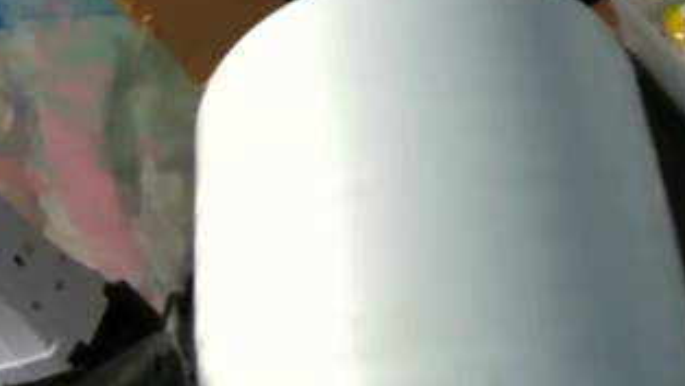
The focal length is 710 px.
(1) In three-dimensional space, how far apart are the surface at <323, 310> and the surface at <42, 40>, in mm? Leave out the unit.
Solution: 1243
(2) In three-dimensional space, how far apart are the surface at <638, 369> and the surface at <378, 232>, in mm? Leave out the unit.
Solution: 32
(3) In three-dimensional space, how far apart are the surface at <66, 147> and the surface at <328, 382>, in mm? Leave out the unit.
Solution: 1240
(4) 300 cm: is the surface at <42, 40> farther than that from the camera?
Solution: No
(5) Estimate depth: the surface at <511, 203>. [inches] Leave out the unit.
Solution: 3.1
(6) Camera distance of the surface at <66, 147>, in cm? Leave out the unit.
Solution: 123.0
